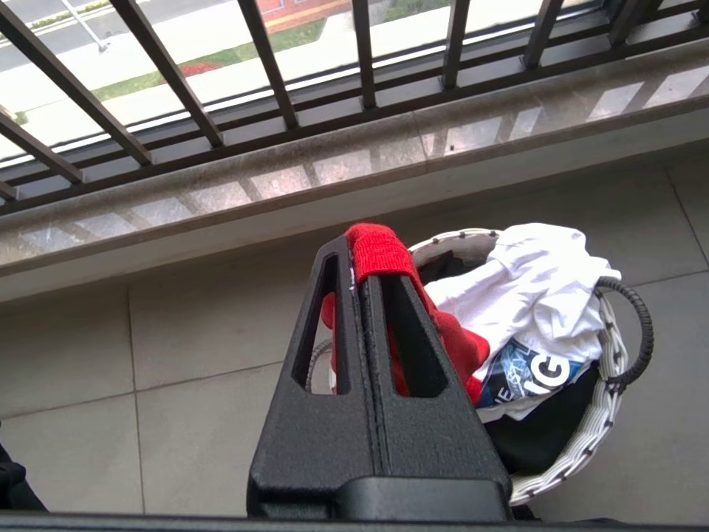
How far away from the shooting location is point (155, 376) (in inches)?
42.19

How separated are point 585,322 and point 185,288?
0.828 metres

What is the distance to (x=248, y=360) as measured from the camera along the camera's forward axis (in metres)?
1.082

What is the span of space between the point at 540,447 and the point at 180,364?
0.765 metres

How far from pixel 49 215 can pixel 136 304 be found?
0.286 meters

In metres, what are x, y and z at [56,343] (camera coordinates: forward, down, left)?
(1.085, 0.183, 0.708)

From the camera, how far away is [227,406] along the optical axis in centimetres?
105.9

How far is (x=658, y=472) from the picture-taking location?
3.212 ft

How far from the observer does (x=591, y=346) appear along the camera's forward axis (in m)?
0.688

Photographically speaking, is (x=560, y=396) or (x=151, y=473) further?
(x=151, y=473)

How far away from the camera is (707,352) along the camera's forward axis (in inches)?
40.42

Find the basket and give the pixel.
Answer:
(606, 403)

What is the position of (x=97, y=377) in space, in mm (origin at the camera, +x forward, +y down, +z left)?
(1070, 258, 598)

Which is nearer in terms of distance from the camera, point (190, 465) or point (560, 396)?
point (560, 396)

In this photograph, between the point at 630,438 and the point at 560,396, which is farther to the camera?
the point at 630,438

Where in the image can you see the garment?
[382, 250]

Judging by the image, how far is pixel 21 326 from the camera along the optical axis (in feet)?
3.582

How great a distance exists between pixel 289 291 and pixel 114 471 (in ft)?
1.840

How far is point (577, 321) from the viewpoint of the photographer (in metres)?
0.685
